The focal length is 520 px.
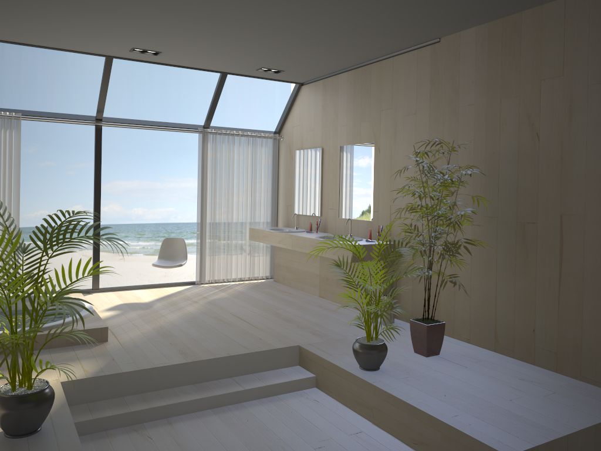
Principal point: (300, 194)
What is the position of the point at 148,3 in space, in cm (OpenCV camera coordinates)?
(-120, -151, 410)

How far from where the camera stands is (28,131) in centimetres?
1507

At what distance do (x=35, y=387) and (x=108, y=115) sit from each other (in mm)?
14545

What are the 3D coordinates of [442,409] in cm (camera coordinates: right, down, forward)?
(85, 130, 313)

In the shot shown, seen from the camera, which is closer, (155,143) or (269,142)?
(269,142)

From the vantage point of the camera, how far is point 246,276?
7315mm

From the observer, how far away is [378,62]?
5.66 meters

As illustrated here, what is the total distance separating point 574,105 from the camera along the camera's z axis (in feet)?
12.2

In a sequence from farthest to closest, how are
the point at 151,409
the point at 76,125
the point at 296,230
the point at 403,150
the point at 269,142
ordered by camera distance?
the point at 76,125
the point at 269,142
the point at 296,230
the point at 403,150
the point at 151,409

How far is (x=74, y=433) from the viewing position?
2.74m

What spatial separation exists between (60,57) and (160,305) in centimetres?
1243

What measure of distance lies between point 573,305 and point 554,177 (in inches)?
36.7

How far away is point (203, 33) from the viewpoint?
16.0 feet

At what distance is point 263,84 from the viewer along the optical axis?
17521 millimetres

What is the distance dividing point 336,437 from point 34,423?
1.76m

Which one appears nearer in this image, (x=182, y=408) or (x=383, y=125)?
(x=182, y=408)

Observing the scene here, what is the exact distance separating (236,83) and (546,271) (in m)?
14.6

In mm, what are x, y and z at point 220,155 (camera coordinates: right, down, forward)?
(-1088, -529, 7053)

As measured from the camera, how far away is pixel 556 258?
12.6 feet

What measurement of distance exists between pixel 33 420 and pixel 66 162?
46.9 feet

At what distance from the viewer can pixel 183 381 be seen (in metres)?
3.86

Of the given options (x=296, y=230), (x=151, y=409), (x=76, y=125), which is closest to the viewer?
(x=151, y=409)

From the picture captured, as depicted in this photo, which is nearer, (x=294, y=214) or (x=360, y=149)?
(x=360, y=149)
